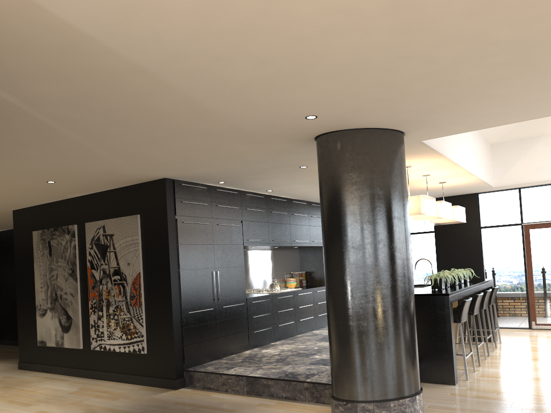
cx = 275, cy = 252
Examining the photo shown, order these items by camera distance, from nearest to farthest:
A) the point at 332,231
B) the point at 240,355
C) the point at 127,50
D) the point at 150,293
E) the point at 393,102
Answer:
the point at 127,50 → the point at 393,102 → the point at 332,231 → the point at 150,293 → the point at 240,355

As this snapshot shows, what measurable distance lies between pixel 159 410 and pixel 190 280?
70.5 inches

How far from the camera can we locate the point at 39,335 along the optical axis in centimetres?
772

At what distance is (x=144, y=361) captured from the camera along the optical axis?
6403 millimetres

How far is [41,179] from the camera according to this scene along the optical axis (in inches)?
229

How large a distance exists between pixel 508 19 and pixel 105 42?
83.7 inches

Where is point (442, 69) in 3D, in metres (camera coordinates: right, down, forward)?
(1.10, -1.20, 3.12)

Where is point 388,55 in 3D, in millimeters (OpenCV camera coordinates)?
(684, -1187, 2870)

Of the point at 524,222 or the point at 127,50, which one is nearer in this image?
the point at 127,50

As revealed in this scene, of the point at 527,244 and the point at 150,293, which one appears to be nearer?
the point at 150,293

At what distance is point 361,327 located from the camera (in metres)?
4.37

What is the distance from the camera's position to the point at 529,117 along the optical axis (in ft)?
14.4

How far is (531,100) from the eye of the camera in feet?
12.7

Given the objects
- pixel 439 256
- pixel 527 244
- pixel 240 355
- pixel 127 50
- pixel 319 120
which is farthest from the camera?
pixel 439 256

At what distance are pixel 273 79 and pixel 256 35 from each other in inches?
24.4

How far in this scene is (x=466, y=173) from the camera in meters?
7.26

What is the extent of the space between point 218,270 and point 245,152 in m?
2.29

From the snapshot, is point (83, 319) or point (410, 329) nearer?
point (410, 329)

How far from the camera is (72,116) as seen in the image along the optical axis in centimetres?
361

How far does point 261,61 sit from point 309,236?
6.46 m

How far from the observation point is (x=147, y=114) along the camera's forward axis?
368 centimetres

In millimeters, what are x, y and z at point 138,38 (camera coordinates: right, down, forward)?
(-714, -1114, 2478)

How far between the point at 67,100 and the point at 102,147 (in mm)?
1262
